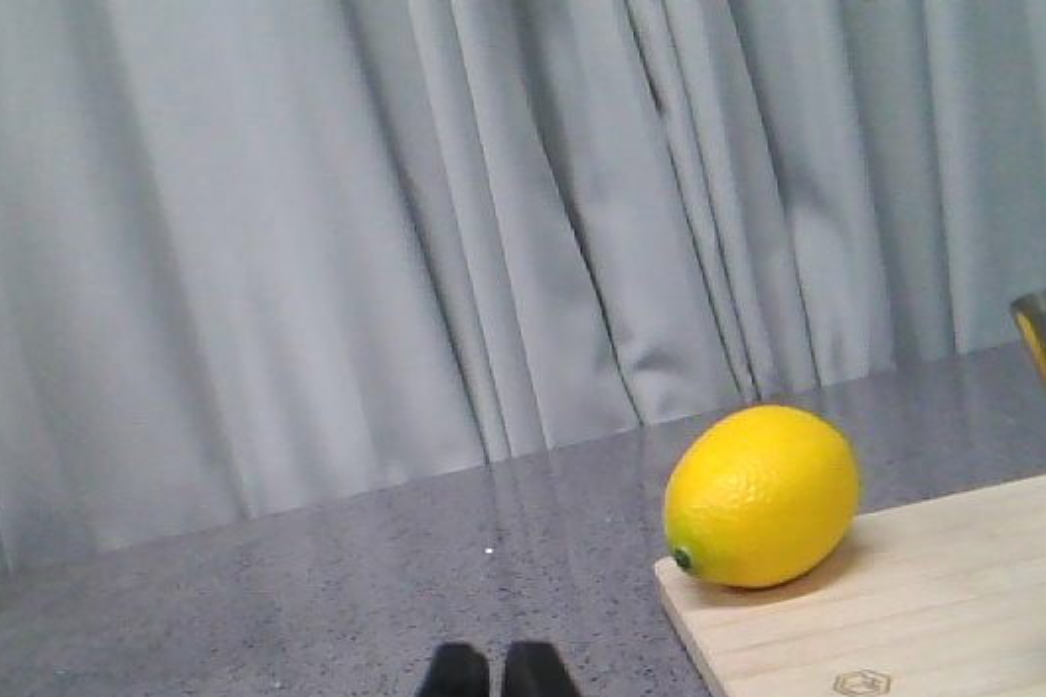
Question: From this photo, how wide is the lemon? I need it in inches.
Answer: 2.8 inches

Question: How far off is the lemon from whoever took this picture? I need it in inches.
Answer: 14.3 inches

